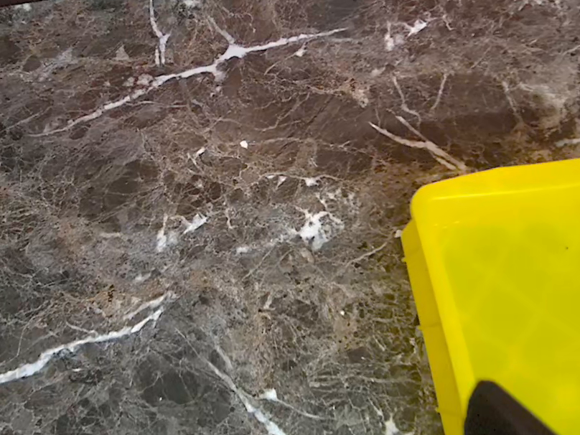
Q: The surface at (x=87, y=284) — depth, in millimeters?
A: It's 367 mm away.
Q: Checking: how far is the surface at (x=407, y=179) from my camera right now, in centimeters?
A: The surface at (x=407, y=179) sits about 39.6 cm away.
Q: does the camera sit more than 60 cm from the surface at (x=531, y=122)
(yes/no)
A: No
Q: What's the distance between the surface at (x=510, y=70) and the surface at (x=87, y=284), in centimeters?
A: It's about 38.2 cm.
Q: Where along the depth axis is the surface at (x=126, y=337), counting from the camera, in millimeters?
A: 360 mm or so.
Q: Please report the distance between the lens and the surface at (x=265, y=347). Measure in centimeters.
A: That's 36.3 cm.
